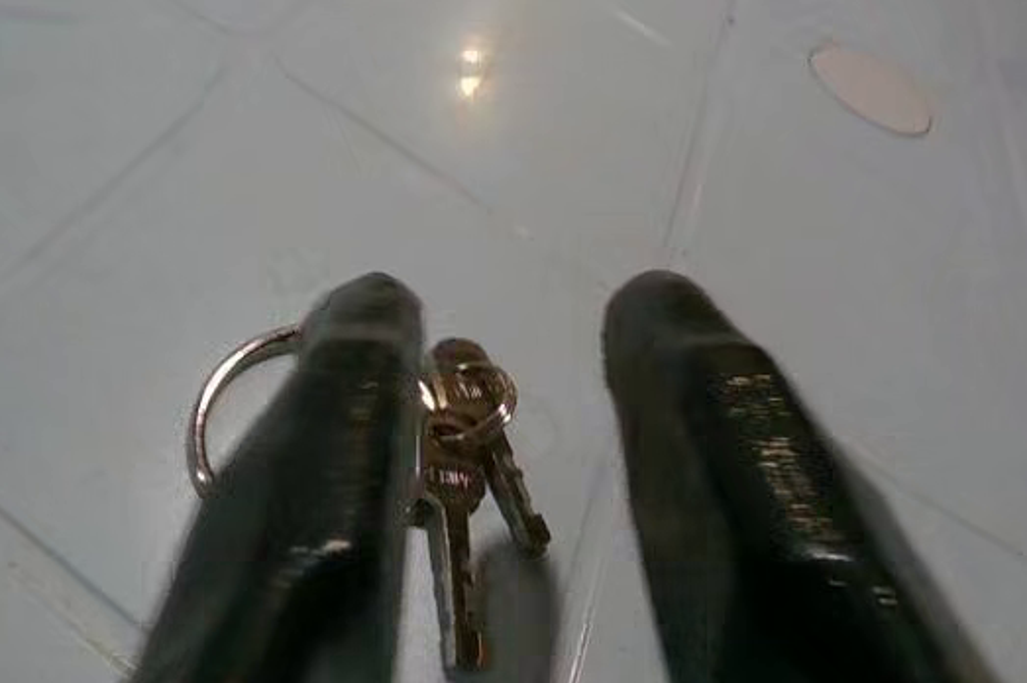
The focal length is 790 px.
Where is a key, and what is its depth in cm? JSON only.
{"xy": [452, 483], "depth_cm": 13.2}
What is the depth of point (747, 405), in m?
0.07
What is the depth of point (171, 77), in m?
0.18
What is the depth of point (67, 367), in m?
0.13
